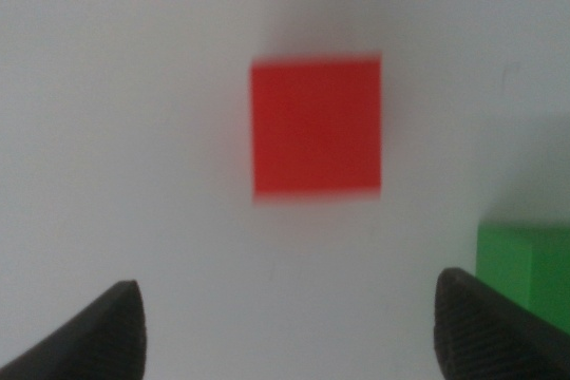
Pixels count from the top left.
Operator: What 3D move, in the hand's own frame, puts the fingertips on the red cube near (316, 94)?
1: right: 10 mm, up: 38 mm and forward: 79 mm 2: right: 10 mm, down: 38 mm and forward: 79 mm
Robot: 1
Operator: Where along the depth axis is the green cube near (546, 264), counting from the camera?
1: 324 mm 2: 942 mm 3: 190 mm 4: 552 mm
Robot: 3
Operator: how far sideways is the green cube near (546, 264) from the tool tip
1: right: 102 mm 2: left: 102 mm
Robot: 1
